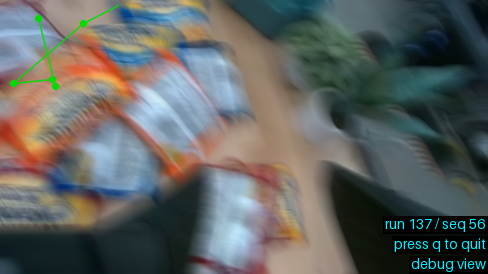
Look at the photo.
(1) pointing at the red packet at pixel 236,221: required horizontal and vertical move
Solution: Left by 1.9 cm, down by 15.6 cm
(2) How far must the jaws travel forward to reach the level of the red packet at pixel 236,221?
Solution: Around 16.4 cm
